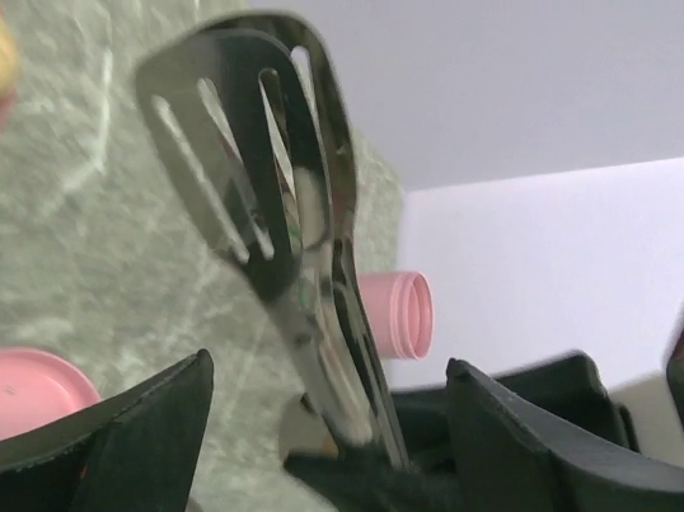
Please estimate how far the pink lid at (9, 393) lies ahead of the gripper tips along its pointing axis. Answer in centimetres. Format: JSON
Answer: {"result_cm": 7.8}
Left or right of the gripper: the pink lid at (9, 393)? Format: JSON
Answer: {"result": "left"}
